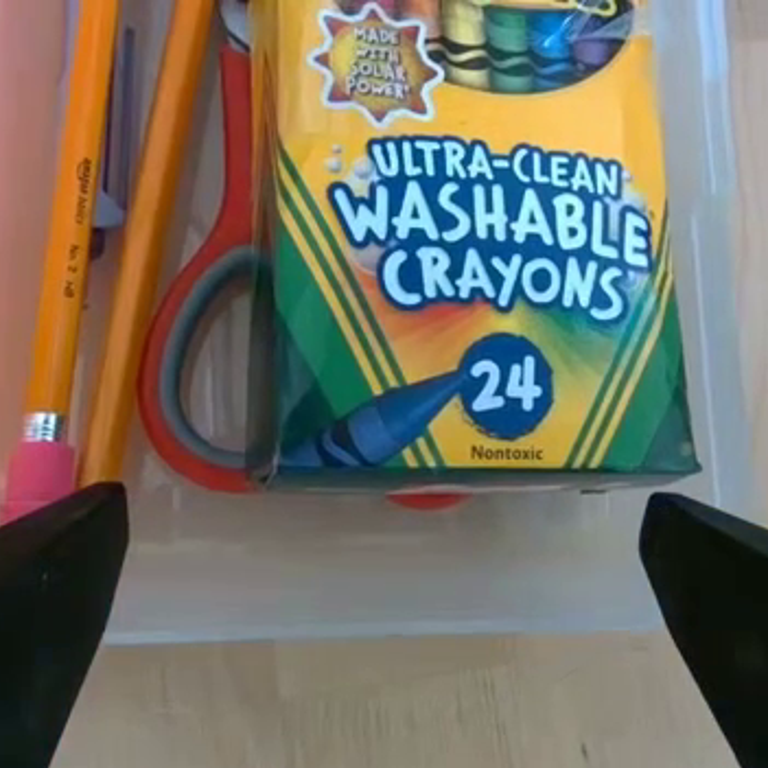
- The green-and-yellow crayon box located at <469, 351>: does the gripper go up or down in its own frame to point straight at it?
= up
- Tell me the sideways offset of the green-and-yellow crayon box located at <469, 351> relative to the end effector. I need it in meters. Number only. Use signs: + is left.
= -0.012
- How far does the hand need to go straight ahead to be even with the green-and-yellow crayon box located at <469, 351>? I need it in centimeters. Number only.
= 0.7
